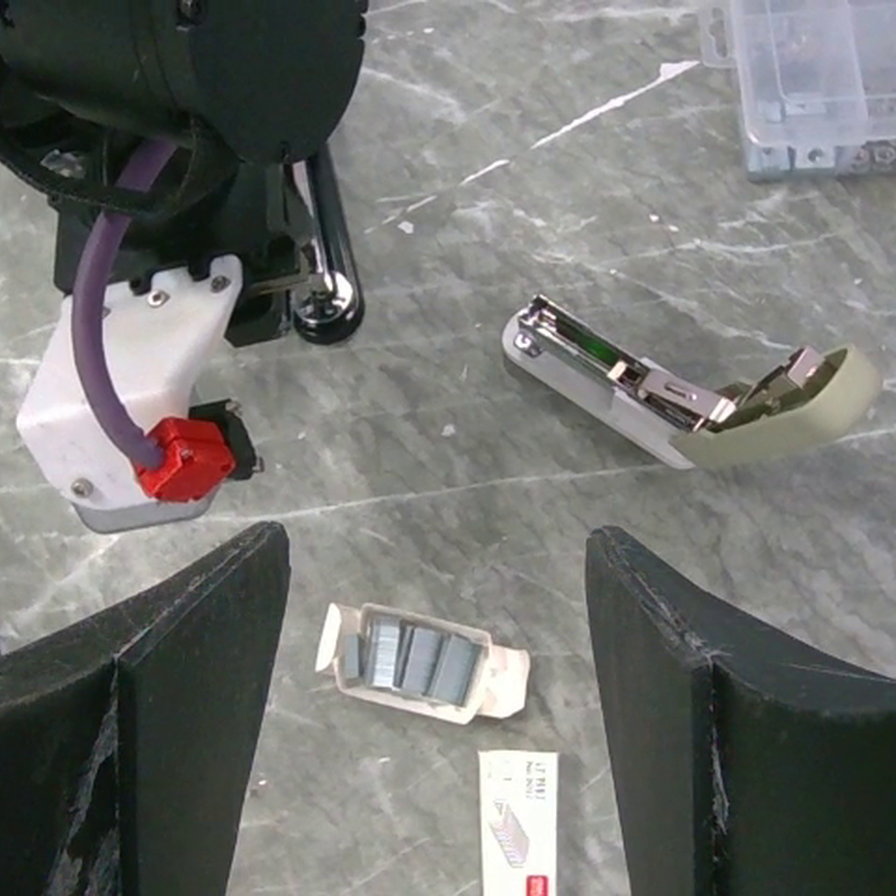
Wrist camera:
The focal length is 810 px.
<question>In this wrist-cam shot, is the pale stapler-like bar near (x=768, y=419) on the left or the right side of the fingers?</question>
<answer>right</answer>
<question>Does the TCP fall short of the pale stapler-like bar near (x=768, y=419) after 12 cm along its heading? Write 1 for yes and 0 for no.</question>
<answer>0</answer>
